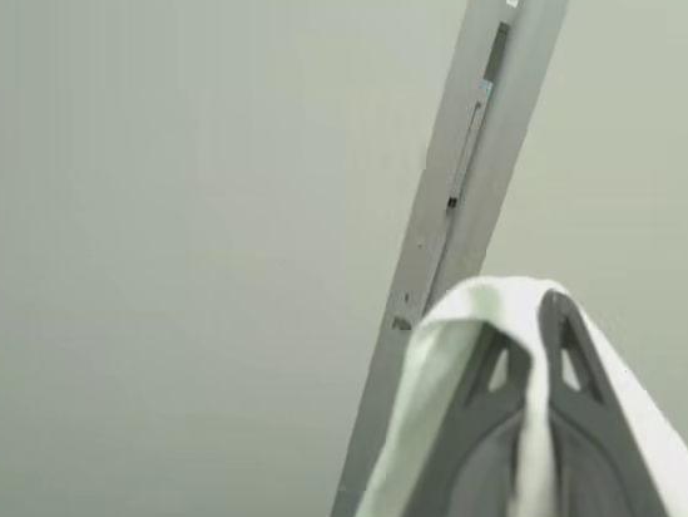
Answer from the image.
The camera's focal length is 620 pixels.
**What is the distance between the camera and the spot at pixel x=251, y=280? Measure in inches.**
around 20 inches

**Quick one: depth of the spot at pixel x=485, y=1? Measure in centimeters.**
around 46 centimeters

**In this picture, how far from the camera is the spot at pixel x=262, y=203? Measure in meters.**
around 0.49 meters

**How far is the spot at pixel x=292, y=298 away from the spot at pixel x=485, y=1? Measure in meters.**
around 0.28 meters

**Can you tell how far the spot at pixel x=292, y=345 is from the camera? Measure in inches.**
around 21 inches

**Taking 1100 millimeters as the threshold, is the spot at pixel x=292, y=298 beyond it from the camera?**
no

